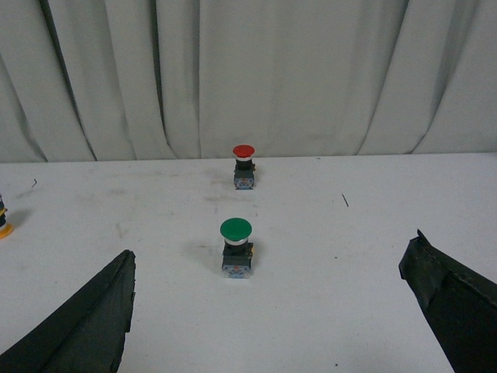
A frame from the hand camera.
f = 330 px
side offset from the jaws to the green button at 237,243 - Left: 0.1 cm
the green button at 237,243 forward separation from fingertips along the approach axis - 22.2 cm
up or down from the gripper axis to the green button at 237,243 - Down
